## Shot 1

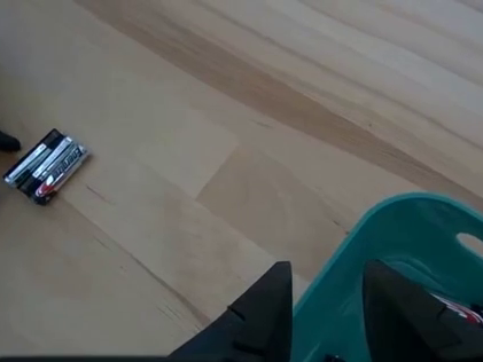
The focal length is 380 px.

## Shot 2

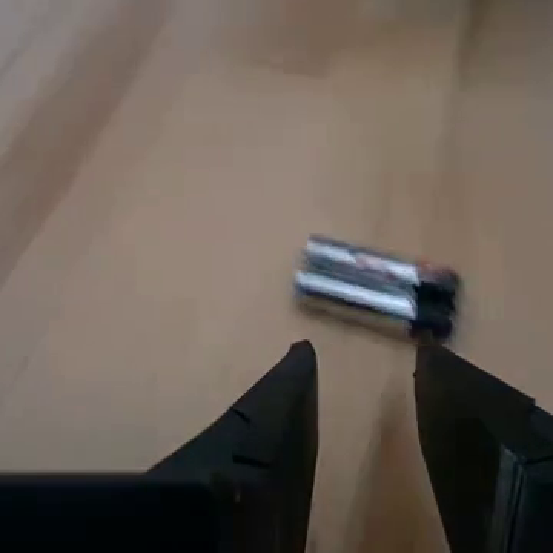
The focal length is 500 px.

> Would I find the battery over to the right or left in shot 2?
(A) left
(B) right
(B)
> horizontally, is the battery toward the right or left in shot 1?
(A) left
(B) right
(A)
